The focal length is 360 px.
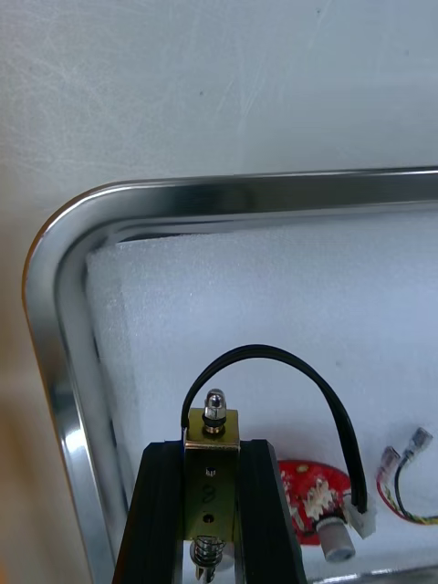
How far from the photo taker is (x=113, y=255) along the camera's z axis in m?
0.141

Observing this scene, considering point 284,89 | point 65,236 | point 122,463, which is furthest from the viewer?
point 122,463

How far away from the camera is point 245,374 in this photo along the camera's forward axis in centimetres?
16.6

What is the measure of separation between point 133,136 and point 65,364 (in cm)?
8.6

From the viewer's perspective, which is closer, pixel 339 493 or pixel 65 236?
pixel 65 236

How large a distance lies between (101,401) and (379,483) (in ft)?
0.509

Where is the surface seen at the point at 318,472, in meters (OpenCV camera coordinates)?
(0.052, 0.090, 0.170)

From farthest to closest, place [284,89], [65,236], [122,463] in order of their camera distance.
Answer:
[122,463], [284,89], [65,236]

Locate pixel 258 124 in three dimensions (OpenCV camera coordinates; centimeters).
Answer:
(1.8, -6.0, 13.4)

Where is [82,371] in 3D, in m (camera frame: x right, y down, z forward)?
(-0.048, 0.033, 0.135)

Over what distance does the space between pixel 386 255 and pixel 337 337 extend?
0.139 ft

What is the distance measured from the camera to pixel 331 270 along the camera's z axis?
15.4cm

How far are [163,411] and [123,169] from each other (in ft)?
0.356

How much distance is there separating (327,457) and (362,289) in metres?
0.094

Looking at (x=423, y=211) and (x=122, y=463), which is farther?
(x=122, y=463)

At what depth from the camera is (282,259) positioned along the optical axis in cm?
15.0

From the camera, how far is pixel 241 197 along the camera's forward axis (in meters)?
0.112

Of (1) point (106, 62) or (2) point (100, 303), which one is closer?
(1) point (106, 62)

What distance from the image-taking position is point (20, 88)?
0.123 metres

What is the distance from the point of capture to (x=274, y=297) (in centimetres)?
15.5

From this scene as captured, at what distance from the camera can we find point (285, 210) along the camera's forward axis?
115 millimetres

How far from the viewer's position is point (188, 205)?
0.112 metres

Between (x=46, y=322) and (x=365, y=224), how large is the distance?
0.129 m
